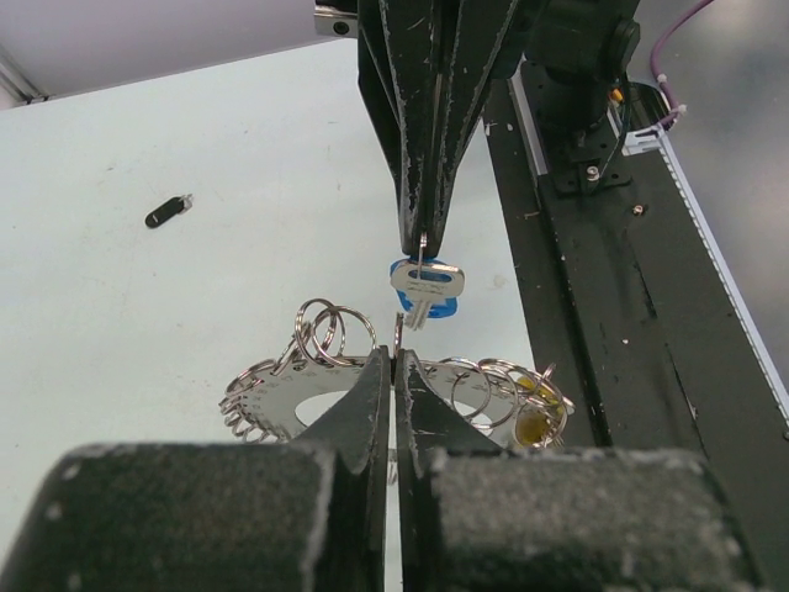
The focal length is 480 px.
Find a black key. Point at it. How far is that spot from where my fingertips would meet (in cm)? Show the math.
Where the fingertips would meet: pixel (392, 356), depth ≈ 14.9 cm
Black key: pixel (169, 211), depth ≈ 54.2 cm
Ahead = object depth − fingertip depth = 54.2 − 14.9 = 39.3 cm
Right of the fingertips ≈ -25.8 cm
Down from the fingertips ≈ -11.7 cm
Total distance = √(ahead² + right² + down²) = √(39.3² + (-25.8)² + (-11.7)²) = 48.4 cm
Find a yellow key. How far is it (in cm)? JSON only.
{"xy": [533, 426], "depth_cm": 20.1}
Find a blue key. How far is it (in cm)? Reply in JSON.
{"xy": [448, 307], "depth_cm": 18.4}
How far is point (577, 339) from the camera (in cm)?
39.8
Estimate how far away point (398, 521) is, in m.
0.054
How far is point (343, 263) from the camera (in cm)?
47.1
